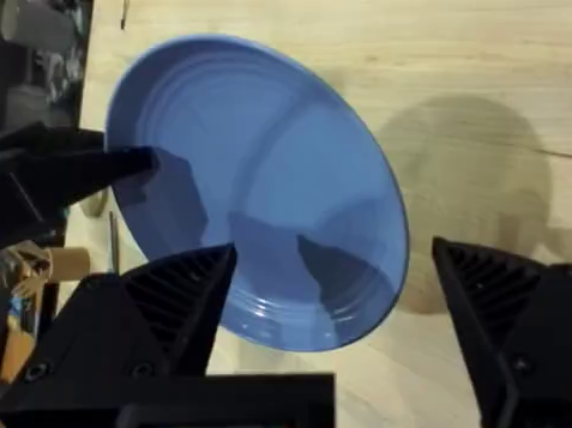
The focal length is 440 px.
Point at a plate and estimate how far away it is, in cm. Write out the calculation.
Location: (258, 180)
Edge pixels: (126, 70), (390, 308)
Apparent size = sqrt((390 - 126)^2 + (308 - 70)^2) = 355 px
Real size: about 16.5 cm
Distance from the camera = focal length * real size / apparent size = 440 * 16.5 / 355 = 20.5 cm
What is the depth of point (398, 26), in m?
0.362
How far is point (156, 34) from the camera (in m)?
0.623
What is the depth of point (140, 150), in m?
0.240
